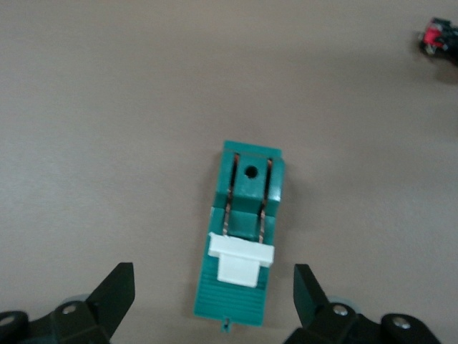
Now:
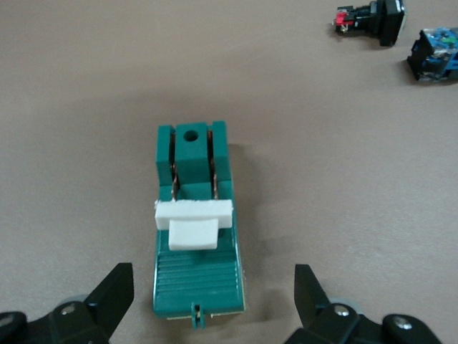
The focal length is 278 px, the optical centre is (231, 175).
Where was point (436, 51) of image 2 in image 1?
out of view
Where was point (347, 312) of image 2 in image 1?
on the gripper
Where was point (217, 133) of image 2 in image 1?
[275, 173]
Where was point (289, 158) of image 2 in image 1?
[328, 190]
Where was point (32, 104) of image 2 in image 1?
[92, 61]
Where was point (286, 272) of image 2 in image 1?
hidden
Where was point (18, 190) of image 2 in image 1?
[79, 158]
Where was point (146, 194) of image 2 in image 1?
[193, 193]
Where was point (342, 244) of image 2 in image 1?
[350, 283]
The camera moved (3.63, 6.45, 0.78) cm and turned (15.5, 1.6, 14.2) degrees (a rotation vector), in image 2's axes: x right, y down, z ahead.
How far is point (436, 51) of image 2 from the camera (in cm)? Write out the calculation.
Match in image 1: out of view, so can't triangulate
Depth by eye ≈ 22.9 cm
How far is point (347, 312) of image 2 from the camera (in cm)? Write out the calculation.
Match in image 1: it moves with the camera, so can't triangulate
Depth by eye ≈ 10.3 cm
